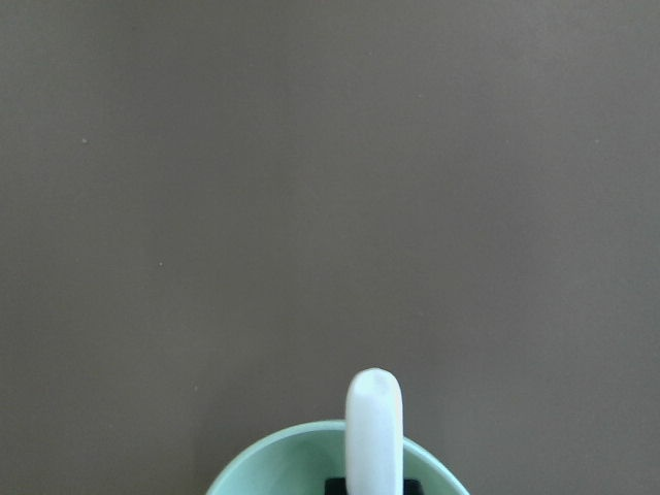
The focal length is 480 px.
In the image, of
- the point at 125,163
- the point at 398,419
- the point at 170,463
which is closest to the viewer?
the point at 398,419

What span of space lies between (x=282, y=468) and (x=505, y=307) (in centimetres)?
13.2

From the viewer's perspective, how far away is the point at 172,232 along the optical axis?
0.28 metres

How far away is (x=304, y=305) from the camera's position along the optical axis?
258 mm

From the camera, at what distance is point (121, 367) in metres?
0.27

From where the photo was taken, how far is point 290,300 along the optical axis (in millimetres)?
260

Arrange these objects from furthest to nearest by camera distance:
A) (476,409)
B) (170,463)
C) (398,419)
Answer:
(170,463) → (476,409) → (398,419)

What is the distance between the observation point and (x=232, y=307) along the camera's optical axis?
0.871 ft

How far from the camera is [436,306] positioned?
246mm

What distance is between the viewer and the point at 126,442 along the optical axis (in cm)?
26.9

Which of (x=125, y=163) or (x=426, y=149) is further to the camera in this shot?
(x=125, y=163)

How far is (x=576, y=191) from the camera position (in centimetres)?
23.9

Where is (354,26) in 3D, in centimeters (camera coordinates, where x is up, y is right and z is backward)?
(12.4, 1.3, -26.8)

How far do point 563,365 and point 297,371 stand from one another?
5.26 inches

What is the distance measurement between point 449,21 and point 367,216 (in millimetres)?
115

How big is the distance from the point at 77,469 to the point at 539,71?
0.34 m

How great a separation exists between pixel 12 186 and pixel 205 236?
0.14 meters

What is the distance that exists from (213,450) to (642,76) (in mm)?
296

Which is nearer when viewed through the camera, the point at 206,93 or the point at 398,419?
the point at 398,419

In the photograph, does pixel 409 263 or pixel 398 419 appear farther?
pixel 409 263

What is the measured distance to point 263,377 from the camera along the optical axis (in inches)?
10.17

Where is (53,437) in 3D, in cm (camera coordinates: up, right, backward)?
(-11.2, -16.2, -27.7)

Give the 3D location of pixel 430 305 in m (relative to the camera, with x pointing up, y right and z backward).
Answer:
(-0.031, 0.051, -0.246)
